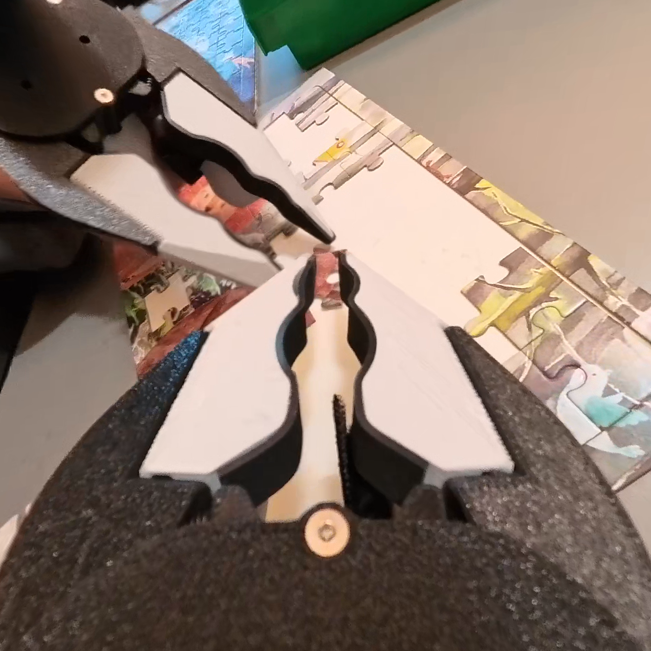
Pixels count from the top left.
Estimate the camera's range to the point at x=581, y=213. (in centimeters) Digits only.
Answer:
14.9
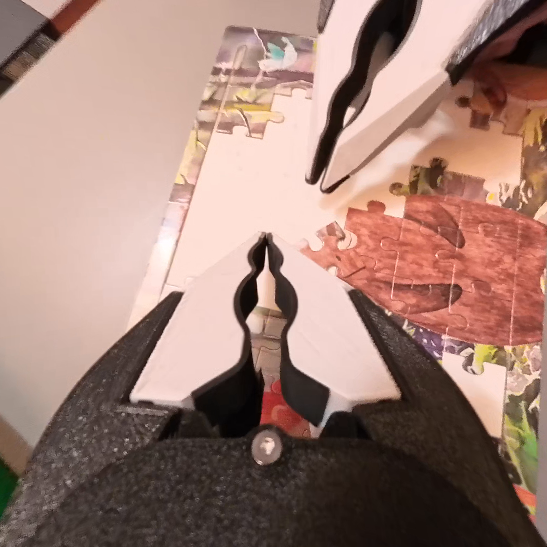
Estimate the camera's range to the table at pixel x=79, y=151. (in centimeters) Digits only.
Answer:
18.1
